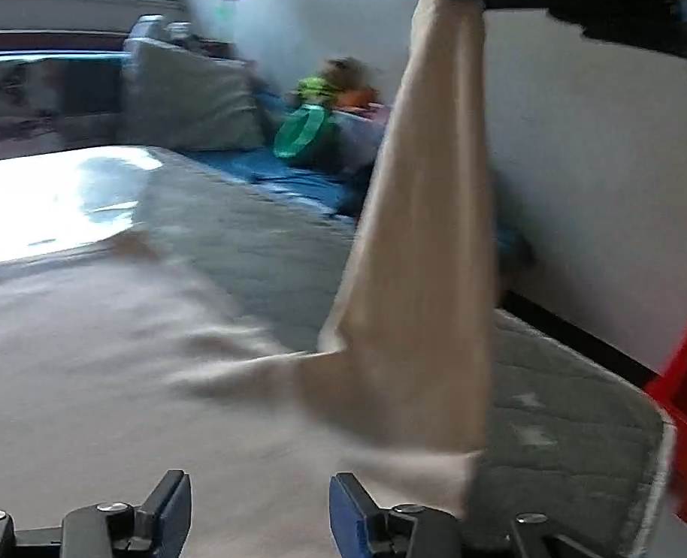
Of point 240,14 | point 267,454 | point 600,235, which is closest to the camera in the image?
point 267,454

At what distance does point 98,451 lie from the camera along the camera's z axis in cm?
20.2

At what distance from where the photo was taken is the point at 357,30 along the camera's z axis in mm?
2269

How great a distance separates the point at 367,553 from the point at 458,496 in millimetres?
132

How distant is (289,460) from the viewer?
22.8cm

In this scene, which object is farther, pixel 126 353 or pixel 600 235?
pixel 600 235

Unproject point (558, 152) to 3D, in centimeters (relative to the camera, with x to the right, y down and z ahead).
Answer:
(78.0, -46.4, 187.3)

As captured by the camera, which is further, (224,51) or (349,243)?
(224,51)

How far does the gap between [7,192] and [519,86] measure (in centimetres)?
184.7

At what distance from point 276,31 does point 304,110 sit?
64.9 cm

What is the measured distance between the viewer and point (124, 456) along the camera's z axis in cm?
20.5

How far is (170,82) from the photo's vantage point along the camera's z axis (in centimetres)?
207.7

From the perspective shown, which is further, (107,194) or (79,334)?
(107,194)

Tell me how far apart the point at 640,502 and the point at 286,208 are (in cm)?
43.4

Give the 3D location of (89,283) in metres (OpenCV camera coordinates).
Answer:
(-0.160, 0.000, 0.328)

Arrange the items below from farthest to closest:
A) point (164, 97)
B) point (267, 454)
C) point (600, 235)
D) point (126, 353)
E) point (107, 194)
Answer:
point (164, 97) > point (600, 235) > point (107, 194) > point (126, 353) > point (267, 454)

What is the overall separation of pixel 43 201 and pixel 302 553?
42.0cm

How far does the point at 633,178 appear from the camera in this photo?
1727 mm

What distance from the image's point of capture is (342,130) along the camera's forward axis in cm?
209.0

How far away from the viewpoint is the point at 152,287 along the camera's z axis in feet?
1.120

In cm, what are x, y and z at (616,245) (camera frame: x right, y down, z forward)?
(96.9, -14.2, 180.5)

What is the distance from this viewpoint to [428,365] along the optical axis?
0.788 feet

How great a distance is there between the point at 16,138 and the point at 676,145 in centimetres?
221.7
